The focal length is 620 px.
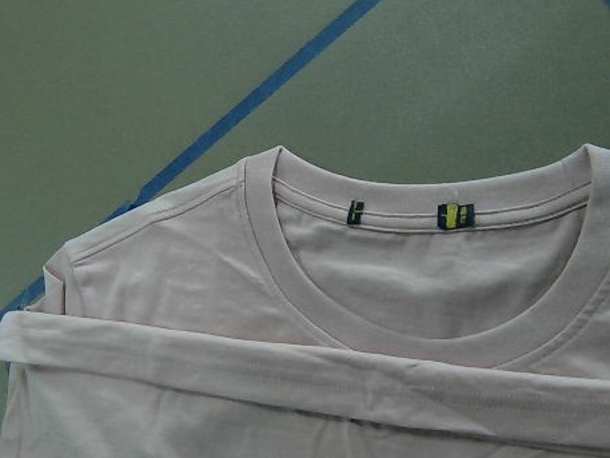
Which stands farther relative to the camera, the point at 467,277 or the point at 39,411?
the point at 39,411

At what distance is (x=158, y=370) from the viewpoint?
345 mm

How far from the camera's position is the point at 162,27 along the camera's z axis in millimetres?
389

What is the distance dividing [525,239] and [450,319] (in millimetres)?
50

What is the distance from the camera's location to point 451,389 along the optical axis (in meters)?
0.277

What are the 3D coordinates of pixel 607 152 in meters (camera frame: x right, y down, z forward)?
(0.132, -0.033, 0.270)

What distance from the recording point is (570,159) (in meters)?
0.277

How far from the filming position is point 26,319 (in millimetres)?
387

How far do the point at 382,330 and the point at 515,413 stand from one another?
0.071 meters

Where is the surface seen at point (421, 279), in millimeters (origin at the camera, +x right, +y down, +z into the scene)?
(56, 24, 295)

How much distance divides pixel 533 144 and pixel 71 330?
0.281 meters

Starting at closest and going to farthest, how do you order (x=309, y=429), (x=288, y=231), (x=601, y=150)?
1. (x=601, y=150)
2. (x=309, y=429)
3. (x=288, y=231)

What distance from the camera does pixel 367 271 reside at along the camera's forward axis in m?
0.307

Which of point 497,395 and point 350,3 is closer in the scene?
point 497,395

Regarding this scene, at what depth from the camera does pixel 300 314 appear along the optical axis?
31.9 centimetres

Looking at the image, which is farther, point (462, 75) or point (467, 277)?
point (462, 75)

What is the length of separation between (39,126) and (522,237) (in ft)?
1.047

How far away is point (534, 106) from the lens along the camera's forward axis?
0.290 m

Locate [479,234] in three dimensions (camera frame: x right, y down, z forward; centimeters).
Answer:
(8.2, 0.3, 28.7)

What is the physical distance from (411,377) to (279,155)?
137 millimetres

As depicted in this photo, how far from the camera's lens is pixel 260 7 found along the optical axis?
0.365 m

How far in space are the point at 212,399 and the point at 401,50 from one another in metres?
0.209

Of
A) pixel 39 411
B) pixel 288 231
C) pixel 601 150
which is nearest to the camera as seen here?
pixel 601 150
